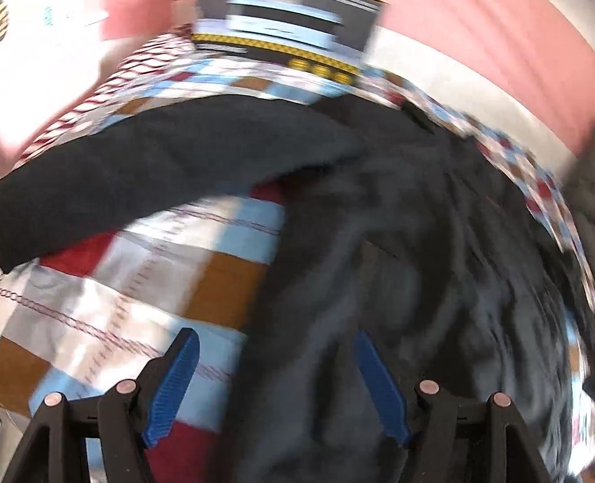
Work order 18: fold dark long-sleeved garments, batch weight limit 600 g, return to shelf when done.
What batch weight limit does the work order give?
The batch weight limit is 600 g.
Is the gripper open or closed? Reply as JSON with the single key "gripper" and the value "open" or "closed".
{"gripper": "open"}
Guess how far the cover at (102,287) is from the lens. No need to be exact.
The camera is 18cm from the cover at (102,287).
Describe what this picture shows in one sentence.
A dark long-sleeved garment lies spread out on a colourful patchwork-patterned cloth, with two gripper fingers with blue pads in the foreground.
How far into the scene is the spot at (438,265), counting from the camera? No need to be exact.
Its depth is about 25cm.
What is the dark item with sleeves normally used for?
It is normally worn as clothing on the upper body.
